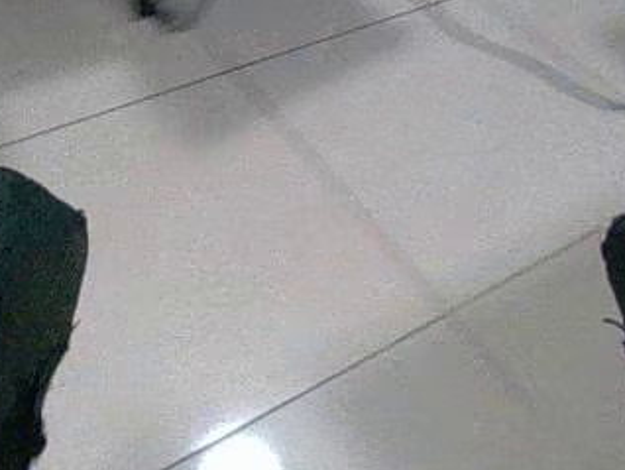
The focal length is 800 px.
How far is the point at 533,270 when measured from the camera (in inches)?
39.73

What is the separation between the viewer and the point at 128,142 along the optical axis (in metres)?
1.078

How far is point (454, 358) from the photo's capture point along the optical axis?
3.076ft

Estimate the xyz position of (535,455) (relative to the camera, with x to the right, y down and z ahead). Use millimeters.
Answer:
(237, 232, 886)

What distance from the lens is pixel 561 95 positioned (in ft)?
3.895

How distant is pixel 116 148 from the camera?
3.518 ft

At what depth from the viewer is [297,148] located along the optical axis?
109.4cm

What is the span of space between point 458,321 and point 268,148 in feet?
1.132

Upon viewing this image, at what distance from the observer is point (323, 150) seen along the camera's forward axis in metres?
1.095

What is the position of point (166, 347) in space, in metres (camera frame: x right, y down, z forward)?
(-0.166, 0.125, 0.917)

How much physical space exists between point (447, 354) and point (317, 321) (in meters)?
0.153

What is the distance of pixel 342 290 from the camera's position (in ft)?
3.198

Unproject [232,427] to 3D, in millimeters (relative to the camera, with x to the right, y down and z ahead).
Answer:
(-85, 204, 875)

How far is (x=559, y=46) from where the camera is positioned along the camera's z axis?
125.4 centimetres
